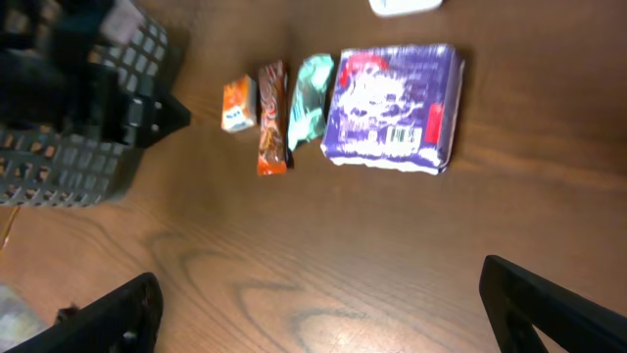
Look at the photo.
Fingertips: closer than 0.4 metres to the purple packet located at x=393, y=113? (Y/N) Y
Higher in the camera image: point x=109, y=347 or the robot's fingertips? the robot's fingertips
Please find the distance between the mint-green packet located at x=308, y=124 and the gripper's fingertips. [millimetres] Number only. 303
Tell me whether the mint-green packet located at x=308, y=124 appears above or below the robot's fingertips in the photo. above
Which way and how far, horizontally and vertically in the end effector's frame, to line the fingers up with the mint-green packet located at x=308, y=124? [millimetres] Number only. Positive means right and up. [-5, -32]
